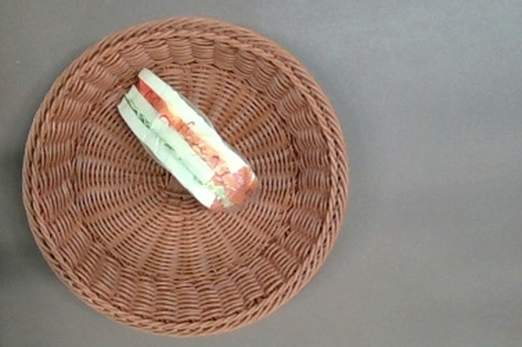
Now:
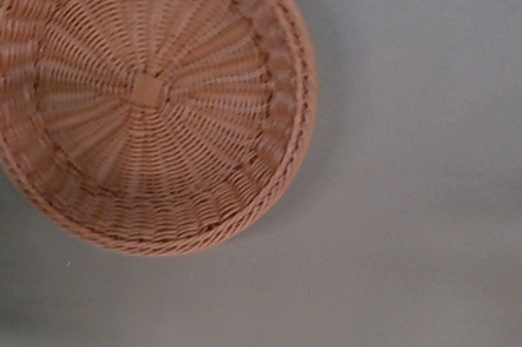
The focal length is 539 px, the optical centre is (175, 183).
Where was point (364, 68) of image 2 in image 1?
[377, 141]
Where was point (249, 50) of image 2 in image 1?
[277, 133]
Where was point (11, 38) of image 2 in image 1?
[54, 138]
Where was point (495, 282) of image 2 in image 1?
[509, 322]
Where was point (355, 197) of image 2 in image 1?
[378, 257]
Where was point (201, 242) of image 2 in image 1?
[250, 316]
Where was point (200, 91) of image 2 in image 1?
hidden
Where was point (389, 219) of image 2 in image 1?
[411, 274]
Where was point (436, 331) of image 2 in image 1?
out of view
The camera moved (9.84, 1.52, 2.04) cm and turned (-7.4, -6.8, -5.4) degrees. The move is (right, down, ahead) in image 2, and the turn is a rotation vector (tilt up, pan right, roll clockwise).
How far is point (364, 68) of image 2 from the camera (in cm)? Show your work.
Same point in image 1: (377, 141)
Lens distortion: small
Corrected for the turn = (377, 141) rotated by (7.4, 6.8, 5.4) degrees = (465, 90)
Shift in x = 465 - 364 = 101 px
Pixels from centre = 465 - 175 = 290 px
Depth = (focal length * move right - pixels from centre * move ahead) / shift = (539 * 9.84 - 290 * 2.04) / 101 = (5303.76 - 591.6) / 101 = 4712.16 / 101 = 46.7 cm
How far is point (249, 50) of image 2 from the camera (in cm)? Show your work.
Same point in image 1: (277, 133)
Lens distortion: small
Corrected for the turn = (277, 133) rotated by (7.4, 6.8, 5.4) degrees = (356, 72)
Shift in x = 356 - 249 = 107 px
Pixels from centre = 356 - 175 = 181 px
Depth = (focal length * move right - pixels from centre * move ahead) / shift = (539 * 9.84 - 181 * 2.04) / 107 = (5303.76 - 369.24) / 107 = 4934.52 / 107 = 46.1 cm
